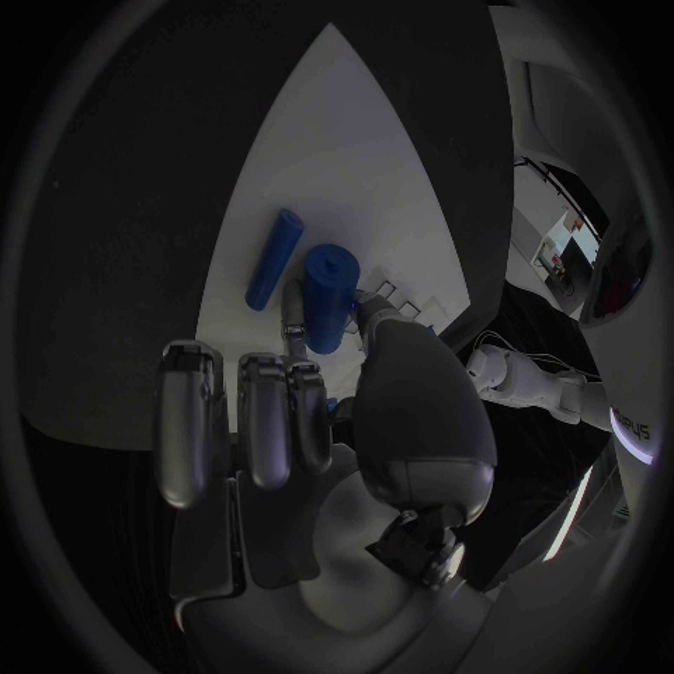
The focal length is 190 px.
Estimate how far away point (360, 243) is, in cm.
12.4
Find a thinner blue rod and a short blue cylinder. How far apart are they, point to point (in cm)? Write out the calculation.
Thinner blue rod: at (274, 259), depth ≈ 9.1 cm
Short blue cylinder: at (329, 294), depth ≈ 10.3 cm
Gap across the image ≈ 3.1 cm
Depth gap = 10.3 - 9.1 = 1.2 cm
Straight-line distance = √(gap across the image² + depth gap²) = √(3.1² + 1.2²) = 3.3 cm
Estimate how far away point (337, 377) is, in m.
0.280
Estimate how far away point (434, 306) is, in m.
0.230
